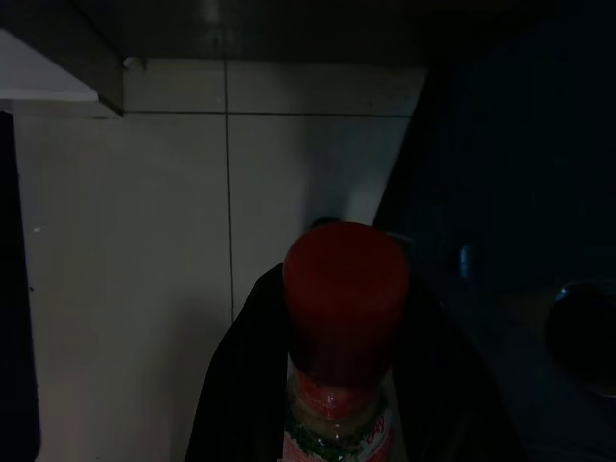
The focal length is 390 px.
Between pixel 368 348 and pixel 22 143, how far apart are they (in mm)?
698

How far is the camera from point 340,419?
0.098 metres

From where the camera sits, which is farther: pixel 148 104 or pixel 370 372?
pixel 148 104

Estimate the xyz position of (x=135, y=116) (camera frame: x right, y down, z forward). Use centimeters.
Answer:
(-27.8, -18.4, 60.7)

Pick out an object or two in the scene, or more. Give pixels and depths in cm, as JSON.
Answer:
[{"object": "red-capped bottle", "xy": [345, 317], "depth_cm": 7.3}]

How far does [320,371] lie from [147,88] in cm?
63.6

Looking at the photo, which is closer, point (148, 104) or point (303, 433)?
point (303, 433)

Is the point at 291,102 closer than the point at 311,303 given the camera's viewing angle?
No

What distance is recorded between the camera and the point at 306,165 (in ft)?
2.119

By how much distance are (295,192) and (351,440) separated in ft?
1.837

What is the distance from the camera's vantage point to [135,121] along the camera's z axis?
60.8cm

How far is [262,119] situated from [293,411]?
58.3 cm

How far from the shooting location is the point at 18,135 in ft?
1.909

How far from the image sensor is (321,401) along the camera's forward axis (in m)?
0.091

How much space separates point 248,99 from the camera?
2.042 feet

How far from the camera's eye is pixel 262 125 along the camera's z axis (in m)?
0.630

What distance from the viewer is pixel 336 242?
7.8cm

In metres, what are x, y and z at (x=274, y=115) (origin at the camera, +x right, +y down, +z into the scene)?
(-0.057, -0.191, 0.630)
